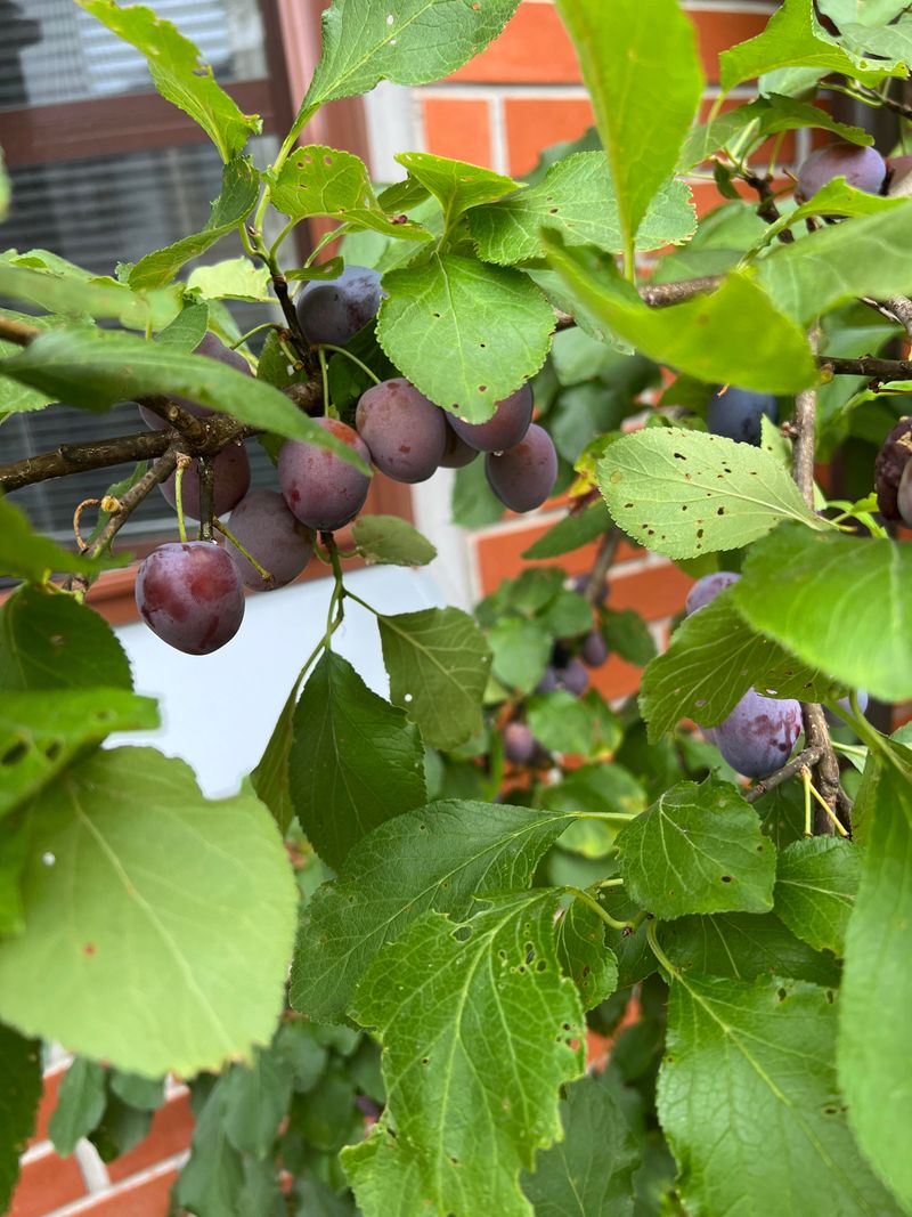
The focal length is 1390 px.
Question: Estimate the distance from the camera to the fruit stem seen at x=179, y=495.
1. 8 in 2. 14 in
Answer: 2

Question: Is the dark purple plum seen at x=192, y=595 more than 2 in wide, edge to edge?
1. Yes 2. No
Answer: 2

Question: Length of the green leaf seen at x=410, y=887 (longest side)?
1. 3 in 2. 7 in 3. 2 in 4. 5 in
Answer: 1

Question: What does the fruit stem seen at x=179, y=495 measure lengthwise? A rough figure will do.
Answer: 1 in

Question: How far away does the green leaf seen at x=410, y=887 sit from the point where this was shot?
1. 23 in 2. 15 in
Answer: 2

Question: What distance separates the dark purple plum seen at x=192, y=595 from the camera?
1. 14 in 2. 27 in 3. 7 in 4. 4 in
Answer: 1

